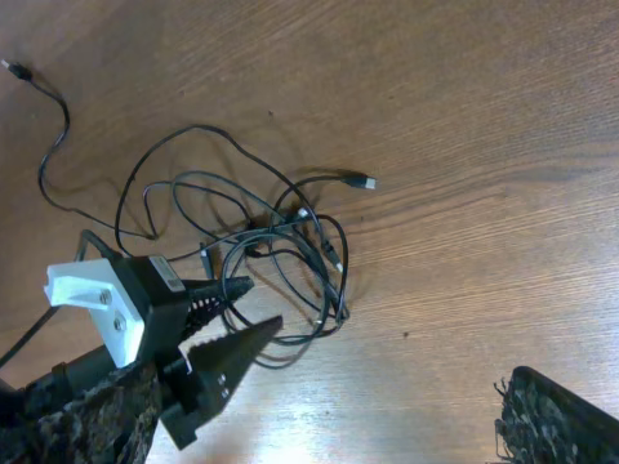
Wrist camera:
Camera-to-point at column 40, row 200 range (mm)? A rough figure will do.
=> 539 millimeters.
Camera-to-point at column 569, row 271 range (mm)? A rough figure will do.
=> 299 millimeters.
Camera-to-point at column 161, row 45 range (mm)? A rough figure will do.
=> 394 millimeters.
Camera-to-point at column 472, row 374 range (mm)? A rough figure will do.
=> 358 millimeters.
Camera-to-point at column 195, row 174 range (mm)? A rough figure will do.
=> 422 millimeters.
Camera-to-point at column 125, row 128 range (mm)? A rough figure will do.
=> 443 millimeters.
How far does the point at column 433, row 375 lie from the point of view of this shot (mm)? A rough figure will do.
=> That's 375 millimeters.
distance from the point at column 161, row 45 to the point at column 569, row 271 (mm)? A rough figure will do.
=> I get 398 millimeters.
